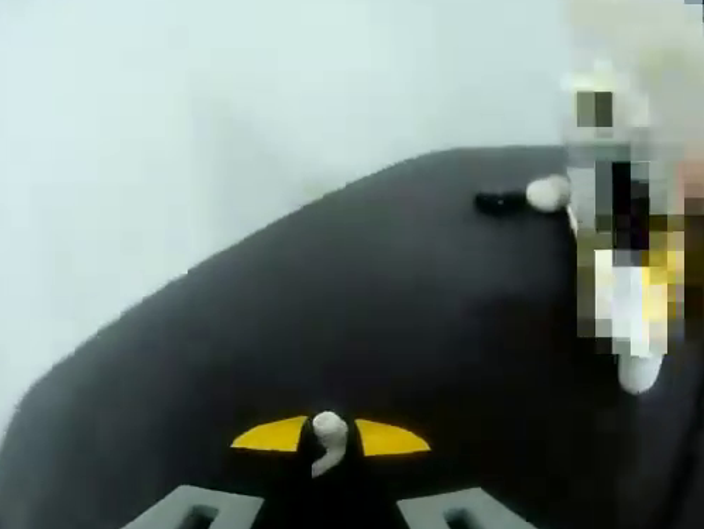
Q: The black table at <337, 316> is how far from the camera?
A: Depth: 20.8 cm.
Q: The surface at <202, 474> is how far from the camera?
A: Depth: 11.0 cm.
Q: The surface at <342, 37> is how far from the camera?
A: Depth: 59.9 cm.
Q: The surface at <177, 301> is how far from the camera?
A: Depth: 36.1 cm.
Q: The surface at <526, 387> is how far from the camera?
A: Depth: 10.7 cm.
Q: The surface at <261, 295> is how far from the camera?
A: Depth: 28.3 cm.
